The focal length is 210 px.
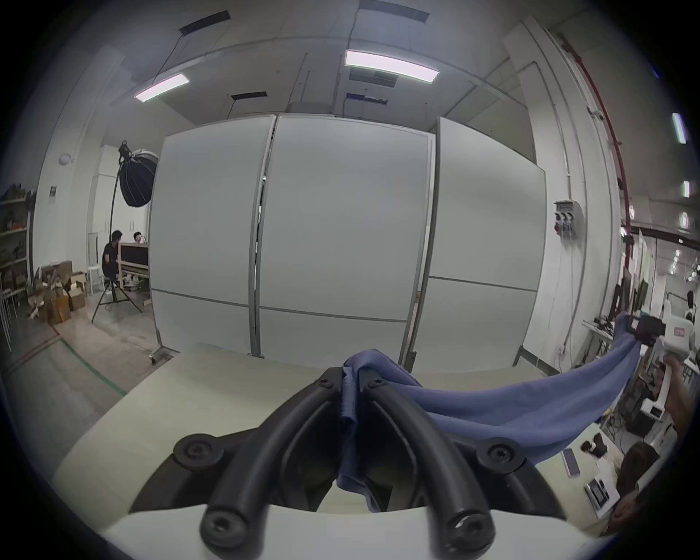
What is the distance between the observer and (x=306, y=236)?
1.15 metres

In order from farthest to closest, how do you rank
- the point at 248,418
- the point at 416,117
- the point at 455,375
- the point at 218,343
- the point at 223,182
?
the point at 416,117, the point at 218,343, the point at 223,182, the point at 455,375, the point at 248,418

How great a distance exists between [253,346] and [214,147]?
1.36 m

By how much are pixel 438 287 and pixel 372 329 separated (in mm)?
498

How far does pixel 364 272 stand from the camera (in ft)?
3.96

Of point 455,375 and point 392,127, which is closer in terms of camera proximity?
point 455,375

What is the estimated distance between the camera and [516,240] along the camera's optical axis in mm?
1229

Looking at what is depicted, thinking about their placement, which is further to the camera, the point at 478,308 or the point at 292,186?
the point at 478,308

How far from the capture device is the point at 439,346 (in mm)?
1324

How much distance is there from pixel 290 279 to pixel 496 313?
4.912 ft

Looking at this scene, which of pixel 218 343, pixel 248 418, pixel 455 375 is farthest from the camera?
pixel 218 343

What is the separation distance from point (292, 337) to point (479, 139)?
1.90 meters

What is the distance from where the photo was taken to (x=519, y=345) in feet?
4.67

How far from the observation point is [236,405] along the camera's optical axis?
0.56 m

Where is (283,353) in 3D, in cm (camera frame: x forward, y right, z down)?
(127.1, -44.4, 48.1)

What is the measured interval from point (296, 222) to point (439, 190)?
2.924ft

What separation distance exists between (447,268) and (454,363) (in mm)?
743

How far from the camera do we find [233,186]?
1.05 metres

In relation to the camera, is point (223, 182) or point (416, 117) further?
point (416, 117)

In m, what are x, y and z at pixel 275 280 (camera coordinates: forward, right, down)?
(1.181, -0.447, -0.001)

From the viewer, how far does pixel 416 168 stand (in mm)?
1108

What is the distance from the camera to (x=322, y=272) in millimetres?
1191

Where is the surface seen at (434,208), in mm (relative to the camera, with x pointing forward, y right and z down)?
(1157, 519, -444)
